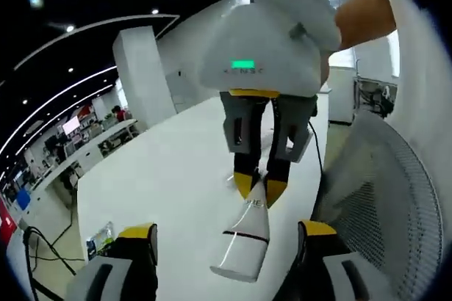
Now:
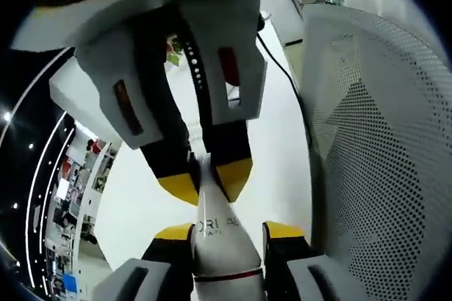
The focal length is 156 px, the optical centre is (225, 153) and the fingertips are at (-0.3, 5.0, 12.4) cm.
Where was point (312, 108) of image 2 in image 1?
[329, 184]
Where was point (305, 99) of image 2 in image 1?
[327, 178]
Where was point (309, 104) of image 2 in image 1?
[328, 183]
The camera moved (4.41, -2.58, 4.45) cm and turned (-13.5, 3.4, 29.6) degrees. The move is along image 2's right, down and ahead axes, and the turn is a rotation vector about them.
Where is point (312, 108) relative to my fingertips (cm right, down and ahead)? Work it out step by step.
Match in image 1: (329, 184)
Lens distortion: too large to triangulate
Estimated depth ≈ 21.2 cm
Right of the camera ≈ 13.9 cm
Down from the camera ≈ -7.3 cm
From the fingertips = (right, down, depth) - fingertips = (13.9, -7.3, 21.2) - (-0.3, 5.0, 12.4) = (14.2, -12.3, 8.8) cm
Between the fingers? no
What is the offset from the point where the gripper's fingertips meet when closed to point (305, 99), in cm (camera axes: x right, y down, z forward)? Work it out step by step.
Match in image 1: (327, 178)
Lens distortion: too large to triangulate
Estimated depth ≈ 23.5 cm
Right of the camera ≈ 14.0 cm
Down from the camera ≈ -9.6 cm
From the fingertips = (right, down, depth) - fingertips = (14.0, -9.6, 23.5) - (-0.3, 5.0, 12.4) = (14.3, -14.6, 11.1) cm
Between the fingers? no
